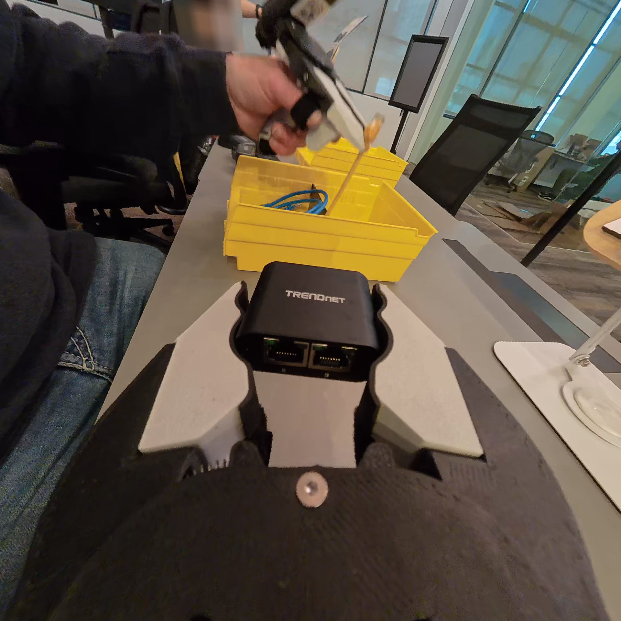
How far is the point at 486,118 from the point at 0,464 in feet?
5.46

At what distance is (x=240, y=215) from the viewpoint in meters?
0.31

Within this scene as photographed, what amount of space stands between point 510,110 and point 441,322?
3.945 ft

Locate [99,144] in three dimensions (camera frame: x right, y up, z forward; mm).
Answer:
(-269, 212, 333)

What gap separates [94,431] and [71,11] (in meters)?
5.01

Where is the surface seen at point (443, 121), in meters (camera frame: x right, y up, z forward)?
(2.314, 3.284, 4.518)

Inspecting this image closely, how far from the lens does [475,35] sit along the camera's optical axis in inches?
147.73

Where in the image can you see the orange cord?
[346,178]

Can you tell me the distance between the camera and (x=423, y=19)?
3.78m

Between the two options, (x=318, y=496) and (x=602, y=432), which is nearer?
(x=318, y=496)

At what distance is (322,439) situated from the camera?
232mm

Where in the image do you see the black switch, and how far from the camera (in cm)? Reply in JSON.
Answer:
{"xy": [309, 319], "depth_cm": 9.7}

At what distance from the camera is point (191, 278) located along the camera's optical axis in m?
0.35

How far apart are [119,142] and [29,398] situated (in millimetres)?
313

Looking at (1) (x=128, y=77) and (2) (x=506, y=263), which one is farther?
(2) (x=506, y=263)

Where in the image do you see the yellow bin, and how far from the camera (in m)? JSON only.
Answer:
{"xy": [319, 242], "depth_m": 0.360}

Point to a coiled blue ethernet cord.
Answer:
[298,200]

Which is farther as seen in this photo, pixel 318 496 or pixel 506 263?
pixel 506 263

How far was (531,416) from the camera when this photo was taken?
0.30 metres

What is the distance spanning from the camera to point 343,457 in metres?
0.23

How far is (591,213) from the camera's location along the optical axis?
2844 mm
